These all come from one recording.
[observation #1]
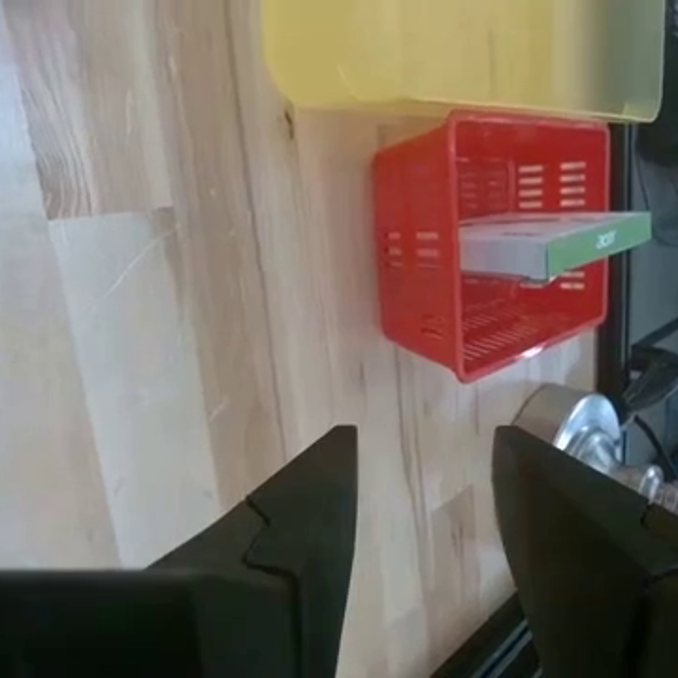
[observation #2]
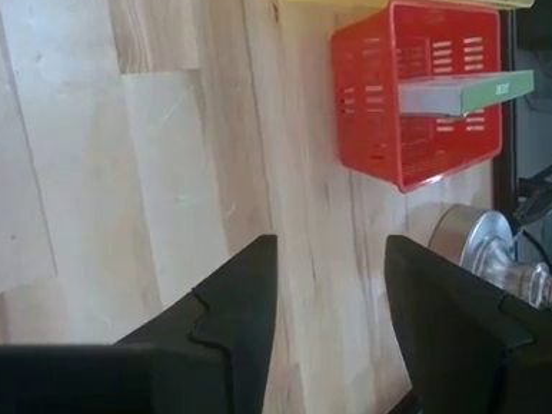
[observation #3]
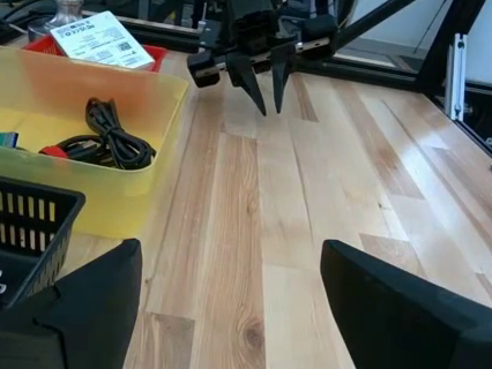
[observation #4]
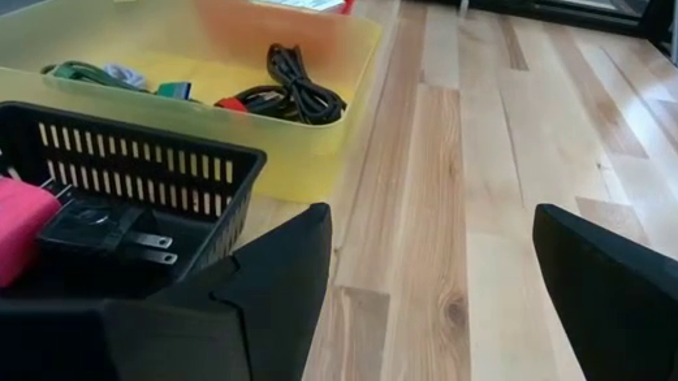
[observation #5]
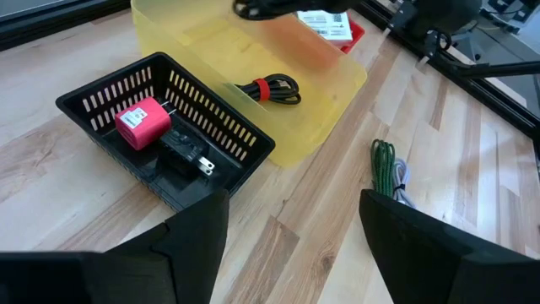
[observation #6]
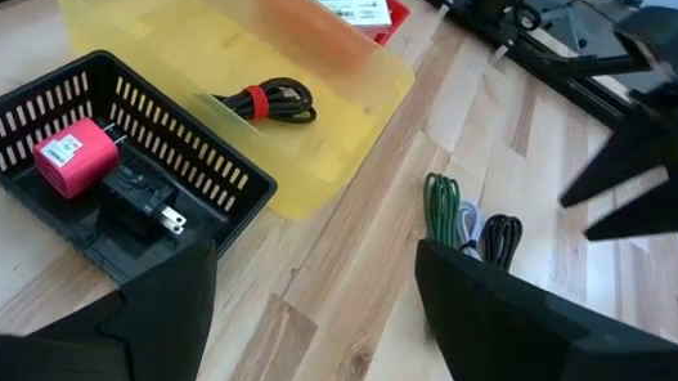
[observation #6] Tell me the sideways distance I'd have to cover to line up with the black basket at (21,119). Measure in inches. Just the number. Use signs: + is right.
-6.6
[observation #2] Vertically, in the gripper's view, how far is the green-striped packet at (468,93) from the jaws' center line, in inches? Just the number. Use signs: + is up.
+0.2
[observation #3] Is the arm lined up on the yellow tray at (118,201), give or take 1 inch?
No.
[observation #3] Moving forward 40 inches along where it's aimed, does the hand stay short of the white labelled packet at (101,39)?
No.
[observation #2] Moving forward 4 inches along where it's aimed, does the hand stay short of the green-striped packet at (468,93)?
Yes.
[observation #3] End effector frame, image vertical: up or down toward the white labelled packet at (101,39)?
up
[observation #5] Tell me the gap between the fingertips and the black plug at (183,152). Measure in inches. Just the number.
6.9
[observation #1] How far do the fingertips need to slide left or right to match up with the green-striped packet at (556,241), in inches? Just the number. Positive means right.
+2.6
